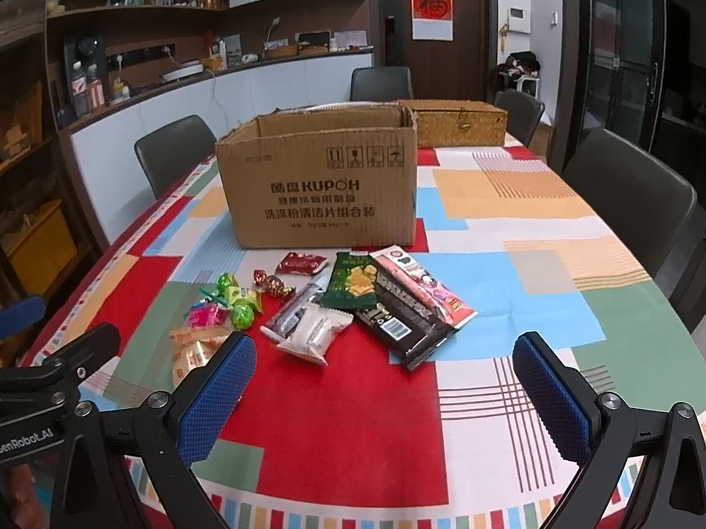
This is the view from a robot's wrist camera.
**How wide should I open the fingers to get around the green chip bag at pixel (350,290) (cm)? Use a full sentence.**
The real width of the green chip bag at pixel (350,290) is roughly 4.5 centimeters.

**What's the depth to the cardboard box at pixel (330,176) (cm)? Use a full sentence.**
Measured from the camera, the cardboard box at pixel (330,176) is 33.0 centimeters away.

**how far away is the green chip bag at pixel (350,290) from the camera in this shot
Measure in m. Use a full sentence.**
From where the picture was taken, the green chip bag at pixel (350,290) is about 0.294 meters away.

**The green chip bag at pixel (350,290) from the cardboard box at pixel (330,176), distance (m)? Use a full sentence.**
The distance from the green chip bag at pixel (350,290) to the cardboard box at pixel (330,176) is 0.125 meters.

